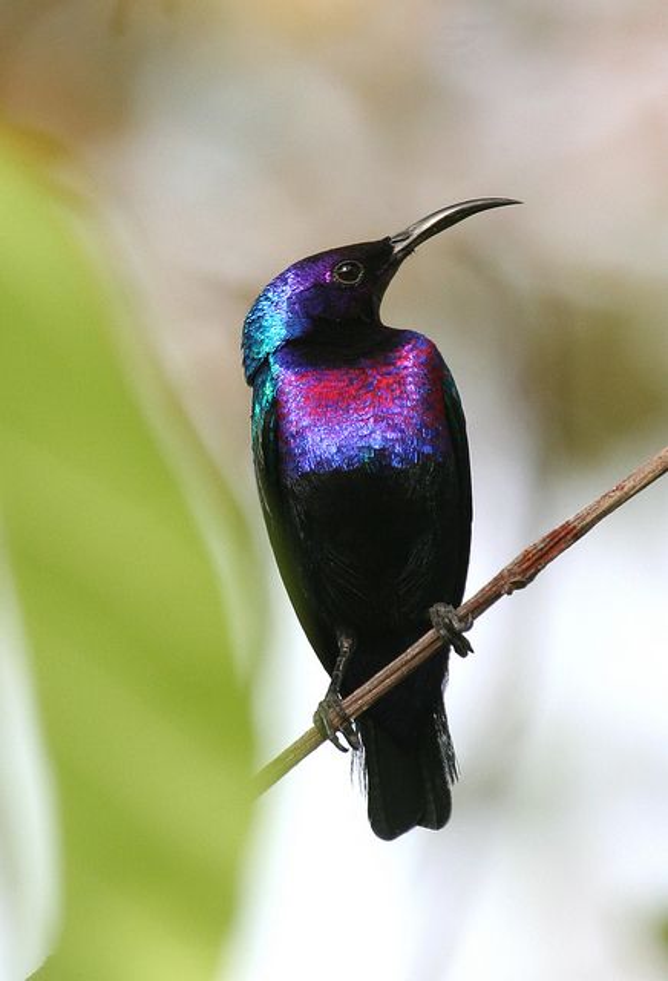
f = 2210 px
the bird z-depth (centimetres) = 39
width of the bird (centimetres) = 4
